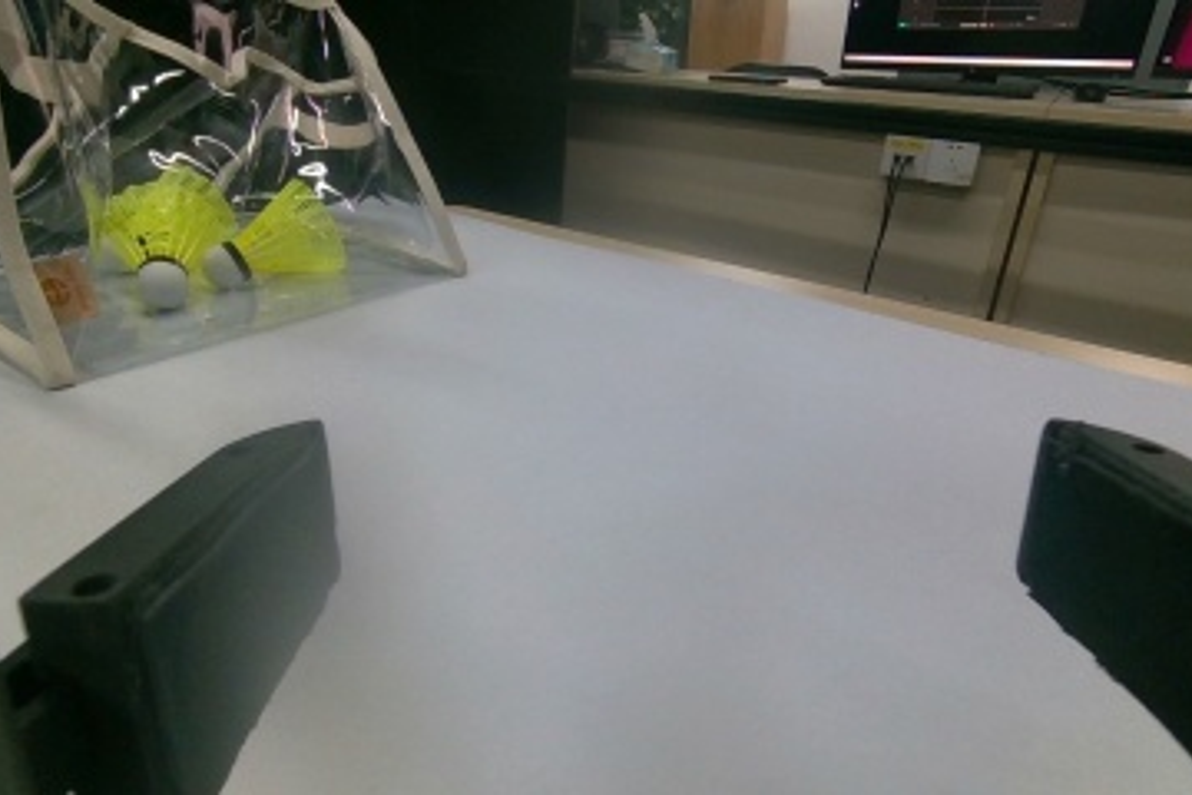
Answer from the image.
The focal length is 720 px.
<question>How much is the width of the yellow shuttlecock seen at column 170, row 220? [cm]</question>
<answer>6.3</answer>
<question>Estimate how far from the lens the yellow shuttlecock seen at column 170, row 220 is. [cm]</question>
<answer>40.0</answer>
